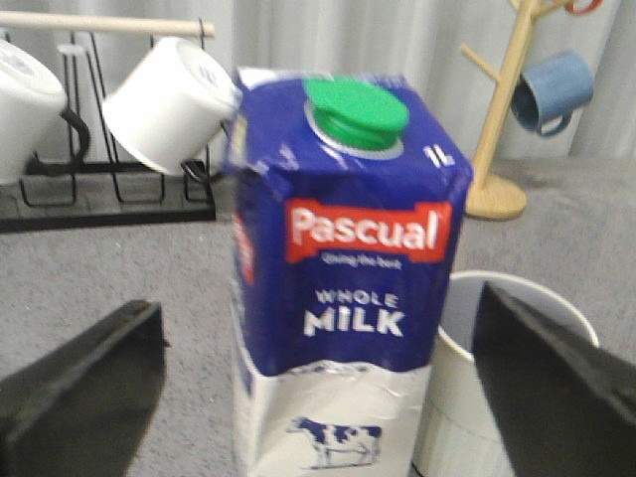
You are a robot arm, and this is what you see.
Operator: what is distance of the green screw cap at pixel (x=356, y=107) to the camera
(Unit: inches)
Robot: 6.3in or so.
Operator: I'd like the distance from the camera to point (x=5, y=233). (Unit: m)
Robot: The camera is 0.439m from point (x=5, y=233).
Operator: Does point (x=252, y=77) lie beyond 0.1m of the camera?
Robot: yes
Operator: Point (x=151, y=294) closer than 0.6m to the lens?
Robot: yes
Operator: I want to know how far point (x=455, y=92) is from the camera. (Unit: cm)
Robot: Point (x=455, y=92) sits about 70.3cm away.
